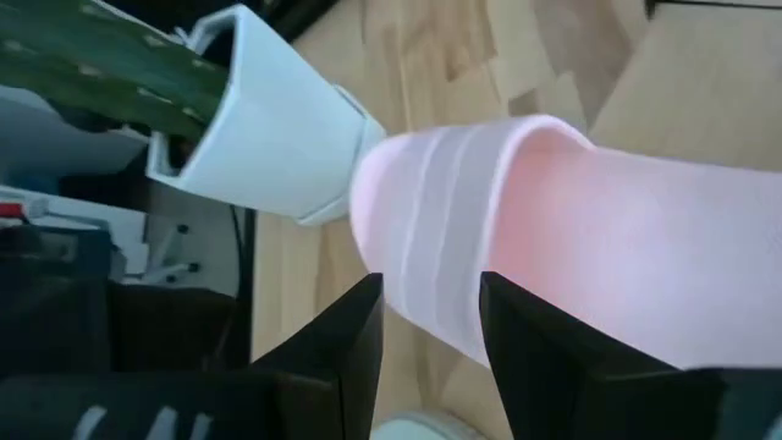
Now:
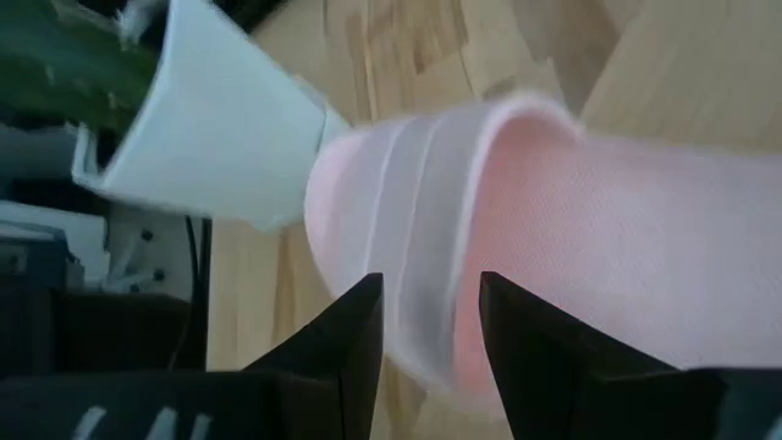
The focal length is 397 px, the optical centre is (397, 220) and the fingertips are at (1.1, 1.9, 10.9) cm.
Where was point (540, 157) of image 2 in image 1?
[559, 163]
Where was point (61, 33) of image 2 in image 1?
[150, 52]
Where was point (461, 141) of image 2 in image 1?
[488, 154]
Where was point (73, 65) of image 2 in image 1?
[158, 83]
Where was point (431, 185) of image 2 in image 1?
[461, 191]
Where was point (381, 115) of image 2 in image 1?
[415, 120]
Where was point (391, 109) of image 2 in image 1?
[424, 114]
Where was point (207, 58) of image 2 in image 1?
[269, 75]
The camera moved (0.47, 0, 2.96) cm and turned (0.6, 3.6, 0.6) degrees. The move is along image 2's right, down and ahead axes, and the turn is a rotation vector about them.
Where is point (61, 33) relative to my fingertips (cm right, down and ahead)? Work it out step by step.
In image 1: (150, 52)
Lens distortion: small
Corrected for the turn = (150, 52) rotated by (-0.6, -3.6, -0.6) degrees = (113, 53)
Disparity in x = 113 - 61 = 52 px
Pixels from centre = 113 - 397 = -284 px
Depth = (focal length * move right - pixels from centre * move ahead) / disparity = (397 * 0.47 - (-284) * 2.96) / 52 = (186.59 - (-840.64)) / 52 = 1027.23 / 52 = 19.8 cm
Right of the camera ~ -17.0 cm
Down from the camera ~ -9.4 cm
Offset = (right, down, depth) - fingertips = (-17.0, -9.4, 19.8) - (1.1, 1.9, 10.9) = (-18.1, -11.3, 8.9) cm
Between the fingers? no
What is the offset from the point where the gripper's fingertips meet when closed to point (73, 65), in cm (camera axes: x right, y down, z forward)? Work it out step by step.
In image 1: (158, 83)
Lens distortion: small
Corrected for the turn = (158, 83) rotated by (-0.6, -3.6, -0.6) degrees = (122, 85)
Disparity in x = 122 - 73 = 49 px
Pixels from centre = 122 - 397 = -275 px
Depth = (focal length * move right - pixels from centre * move ahead) / disparity = (397 * 0.47 - (-275) * 2.96) / 49 = (186.59 - (-814)) / 49 = 1000.59 / 49 = 20.4 cm
Right of the camera ~ -16.9 cm
Down from the camera ~ -8.1 cm
Offset = (right, down, depth) - fingertips = (-16.9, -8.1, 20.4) - (1.1, 1.9, 10.9) = (-18.0, -10.0, 9.5) cm
Between the fingers? no
